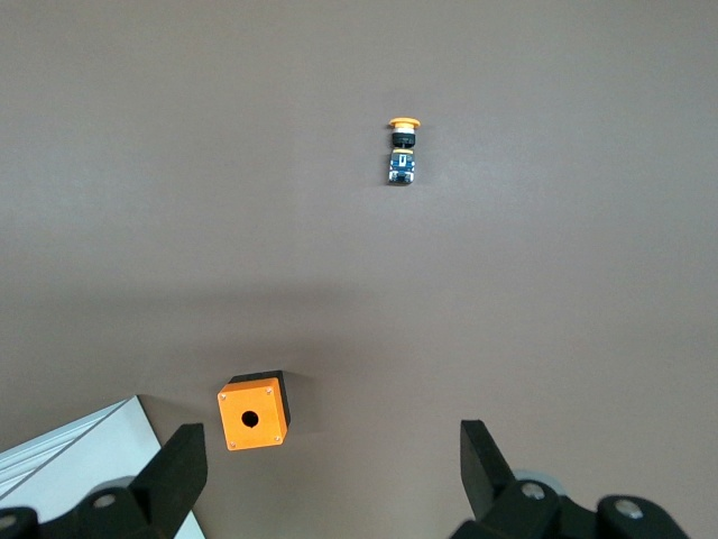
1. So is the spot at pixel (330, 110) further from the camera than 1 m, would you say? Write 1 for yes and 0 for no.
0
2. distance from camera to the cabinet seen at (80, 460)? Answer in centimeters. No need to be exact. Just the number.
47
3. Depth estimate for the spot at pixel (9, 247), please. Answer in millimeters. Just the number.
591
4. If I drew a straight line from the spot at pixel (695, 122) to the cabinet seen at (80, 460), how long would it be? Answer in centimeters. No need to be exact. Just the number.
84
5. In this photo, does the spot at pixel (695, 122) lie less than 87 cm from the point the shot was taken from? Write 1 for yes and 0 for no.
1
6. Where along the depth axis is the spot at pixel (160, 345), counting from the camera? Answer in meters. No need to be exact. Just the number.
0.60
